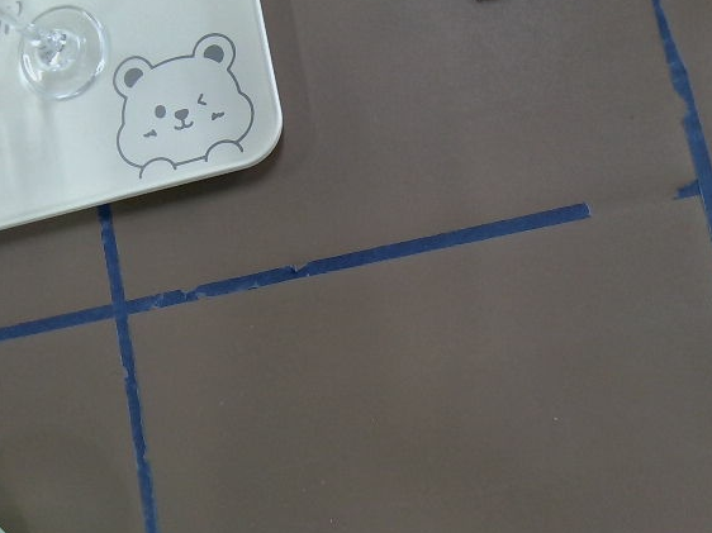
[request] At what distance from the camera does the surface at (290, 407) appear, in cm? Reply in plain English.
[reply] Roughly 39.2 cm.
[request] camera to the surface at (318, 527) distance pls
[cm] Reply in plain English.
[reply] The depth is 38.2 cm.
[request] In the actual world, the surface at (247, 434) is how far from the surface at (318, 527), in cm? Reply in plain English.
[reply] My estimate is 7.6 cm.
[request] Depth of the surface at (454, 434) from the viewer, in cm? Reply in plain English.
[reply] Depth: 37.4 cm.
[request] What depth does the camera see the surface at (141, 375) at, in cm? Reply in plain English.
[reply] About 41.0 cm.
